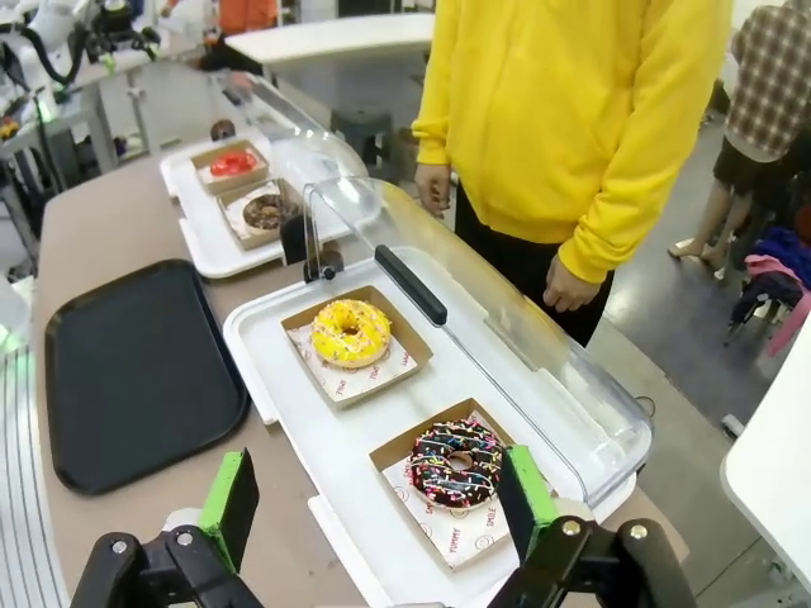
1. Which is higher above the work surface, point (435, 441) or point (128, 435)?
Point (435, 441).
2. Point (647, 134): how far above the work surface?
264 mm.
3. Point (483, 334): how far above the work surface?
142 mm.
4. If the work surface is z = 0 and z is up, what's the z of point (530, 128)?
214 mm.
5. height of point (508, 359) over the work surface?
142 mm.
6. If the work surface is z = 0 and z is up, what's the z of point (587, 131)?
236 mm.
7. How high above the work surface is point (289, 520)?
0 mm.
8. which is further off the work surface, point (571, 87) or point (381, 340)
Point (571, 87).
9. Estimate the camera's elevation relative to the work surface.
440 mm.
